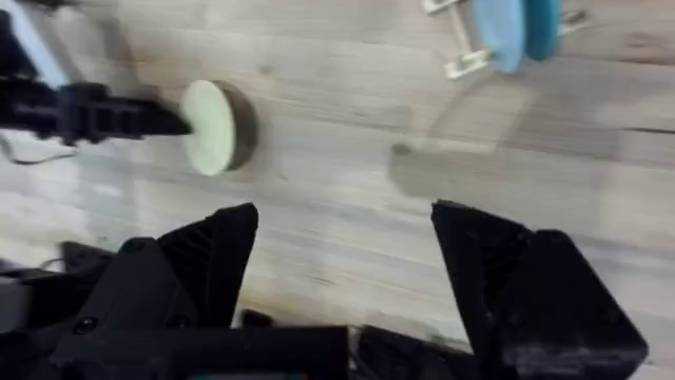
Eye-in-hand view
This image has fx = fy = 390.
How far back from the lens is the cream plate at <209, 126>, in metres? 0.480 metres
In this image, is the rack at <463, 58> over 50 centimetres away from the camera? no
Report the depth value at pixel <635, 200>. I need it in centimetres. 37.1 centimetres
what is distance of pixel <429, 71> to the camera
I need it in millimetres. 405 millimetres
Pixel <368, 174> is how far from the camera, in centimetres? 44.7 centimetres
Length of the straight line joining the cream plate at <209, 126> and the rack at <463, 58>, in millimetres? 306 millimetres
